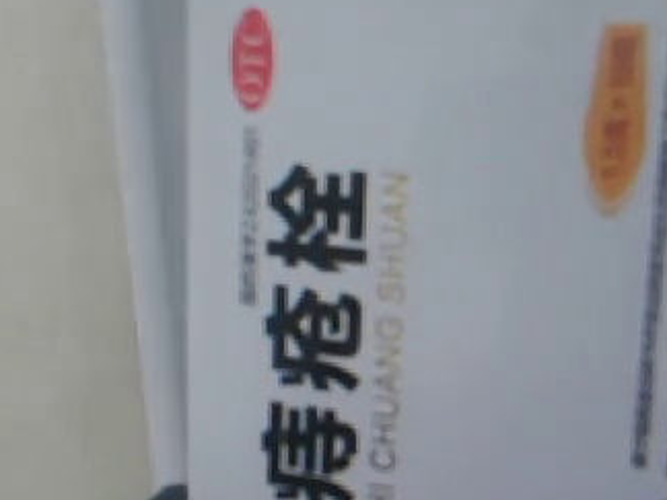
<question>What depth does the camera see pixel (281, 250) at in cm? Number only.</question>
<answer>9.7</answer>
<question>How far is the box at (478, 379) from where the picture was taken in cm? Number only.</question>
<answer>9.3</answer>
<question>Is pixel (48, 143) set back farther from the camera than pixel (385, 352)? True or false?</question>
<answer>True.</answer>
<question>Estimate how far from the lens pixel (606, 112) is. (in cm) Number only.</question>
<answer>8.7</answer>
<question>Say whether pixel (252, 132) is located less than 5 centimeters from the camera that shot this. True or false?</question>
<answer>False.</answer>
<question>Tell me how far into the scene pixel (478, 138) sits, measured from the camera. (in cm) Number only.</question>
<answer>9.0</answer>
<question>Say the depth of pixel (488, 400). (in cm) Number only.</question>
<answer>9.3</answer>
